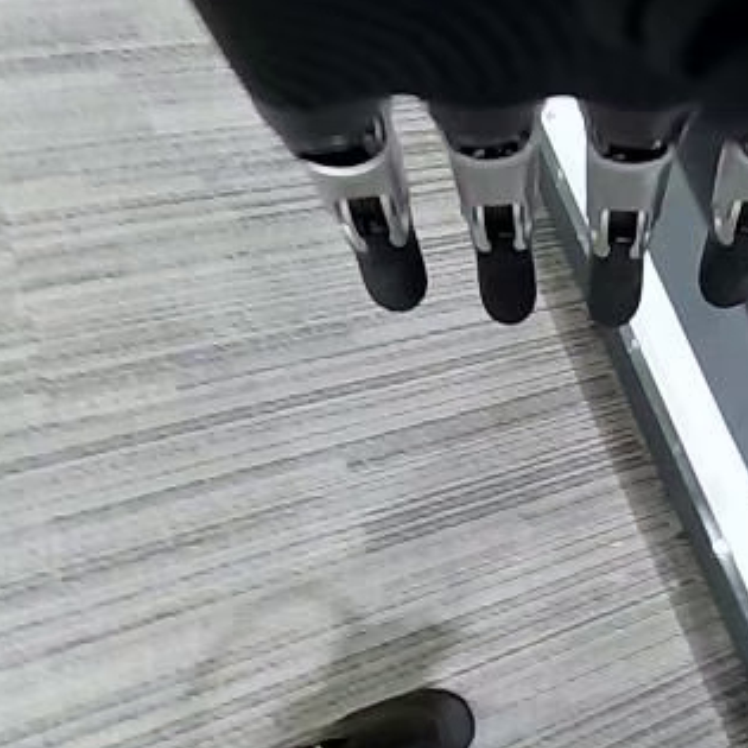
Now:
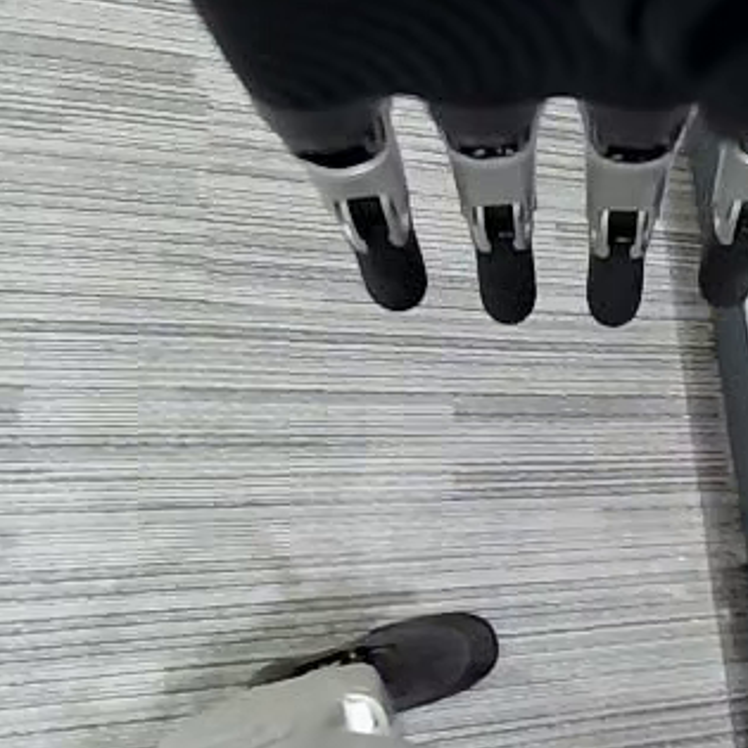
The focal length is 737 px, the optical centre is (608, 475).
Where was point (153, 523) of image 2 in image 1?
[65, 665]
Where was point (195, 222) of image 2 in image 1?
[24, 348]
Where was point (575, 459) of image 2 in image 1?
[484, 477]
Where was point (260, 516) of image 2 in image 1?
[172, 627]
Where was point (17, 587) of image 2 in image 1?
out of view
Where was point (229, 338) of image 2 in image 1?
[91, 457]
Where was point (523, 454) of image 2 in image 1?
[430, 488]
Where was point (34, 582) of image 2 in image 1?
out of view
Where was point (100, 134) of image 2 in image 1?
out of view
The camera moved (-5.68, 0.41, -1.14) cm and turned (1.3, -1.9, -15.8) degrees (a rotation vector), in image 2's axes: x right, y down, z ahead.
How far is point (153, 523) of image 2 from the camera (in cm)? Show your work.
Match in image 1: (65, 665)
Lens distortion: small
With the camera's turn undone = (65, 665) rotated by (-1.3, 1.9, 15.8) degrees = (67, 529)
Parallax in x = 67 - 153 = -86 px
Pixels from centre = 67 - 608 = -541 px
Depth = (focal length · move right - pixels from centre · move ahead) / parallax = (737 · (-5.68) - (-541) · (-1.14)) / (-86) = (-4186.16 - 616.74) / (-86) = -4802.9 / (-86) = 55.8 cm
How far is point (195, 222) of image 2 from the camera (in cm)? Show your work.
Match in image 1: (24, 348)
Lens distortion: small
With the camera's turn undone = (24, 348) rotated by (-1.3, 1.9, 15.8) degrees = (118, 222)
Parallax in x = 118 - 195 = -77 px
Pixels from centre = 118 - 608 = -490 px
Depth = (focal length · move right - pixels from centre · move ahead) / parallax = (737 · (-5.68) - (-490) · (-1.14)) / (-77) = (-4186.16 - 558.6) / (-77) = -4744.76 / (-77) = 61.6 cm
